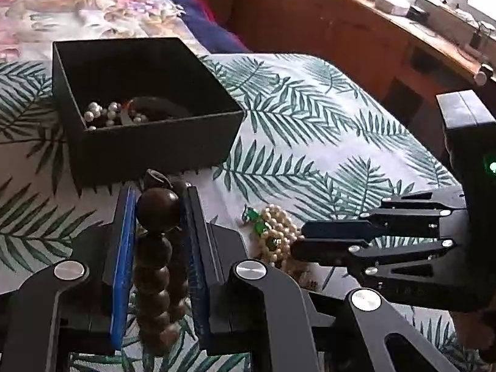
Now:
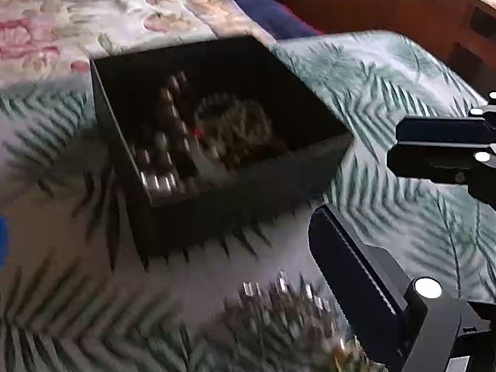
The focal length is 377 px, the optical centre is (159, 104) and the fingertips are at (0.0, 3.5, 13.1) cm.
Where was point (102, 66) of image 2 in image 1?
[62, 48]
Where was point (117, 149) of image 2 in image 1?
[65, 108]
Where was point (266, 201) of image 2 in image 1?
[173, 156]
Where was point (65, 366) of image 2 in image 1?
[12, 256]
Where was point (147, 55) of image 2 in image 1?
[97, 43]
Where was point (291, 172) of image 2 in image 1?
[192, 132]
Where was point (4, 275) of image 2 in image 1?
out of view
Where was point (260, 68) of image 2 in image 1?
[183, 65]
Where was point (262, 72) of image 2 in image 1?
[184, 68]
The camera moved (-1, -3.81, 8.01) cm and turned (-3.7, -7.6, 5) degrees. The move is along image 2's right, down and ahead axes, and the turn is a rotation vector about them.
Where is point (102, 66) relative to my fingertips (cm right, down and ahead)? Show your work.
In image 1: (62, 48)
Lens distortion: small
With the camera's turn undone = (62, 48) rotated by (3.7, 7.6, -5) degrees = (108, 31)
Shift in y = 31 − 66 = -35 px
Pixels from centre = 31 − 104 = -73 px
Depth = (focal length × move down − pixels from centre × move ahead) / shift = (377 × (-3.81) − (-73) × 8.01) / (-35) = (-1436.37 − (-584.73)) / (-35) = -851.64 / (-35) = 24.3 cm
Right of the camera = (x − centre x) × depth / focal length = (102 − 159) × 24.3 / 377 = -3.7 cm
Down from the camera = (y − centre y) × depth / focal length = (66 − 104) × 24.3 / 377 = -2.4 cm
Offset = (right, down, depth) − fingertips = (-3.7, -2.4, 24.3) − (0.0, 3.5, 13.1) = (-3.7, -5.9, 11.2) cm
Would closing now pinch that exact spot? no
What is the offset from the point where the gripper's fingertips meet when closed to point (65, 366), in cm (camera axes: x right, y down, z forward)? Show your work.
In image 1: (12, 256)
Lens distortion: too large to triangulate
Depth by eye ≈ 14.4 cm
Right of the camera ≈ -4.5 cm
Down from the camera ≈ 12.5 cm
Offset = (right, down, depth) − fingertips = (-4.5, 12.5, 14.4) − (0.0, 3.5, 13.1) = (-4.5, 9.0, 1.3) cm
Would closing now pinch that exact spot? no
